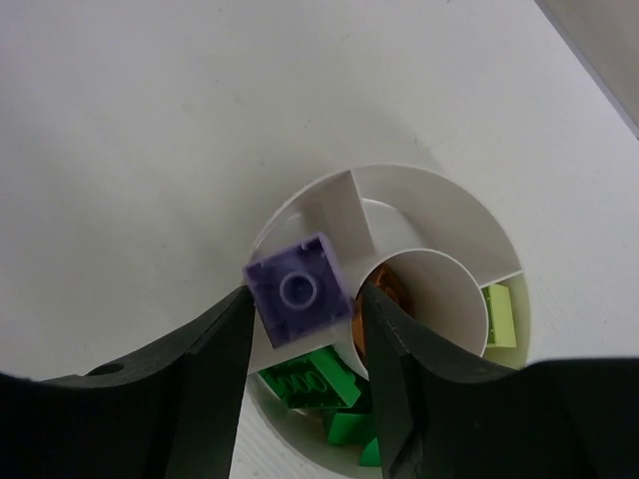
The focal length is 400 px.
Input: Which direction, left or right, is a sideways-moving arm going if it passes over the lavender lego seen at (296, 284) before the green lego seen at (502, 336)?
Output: right
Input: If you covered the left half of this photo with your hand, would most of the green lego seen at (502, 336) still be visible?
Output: yes
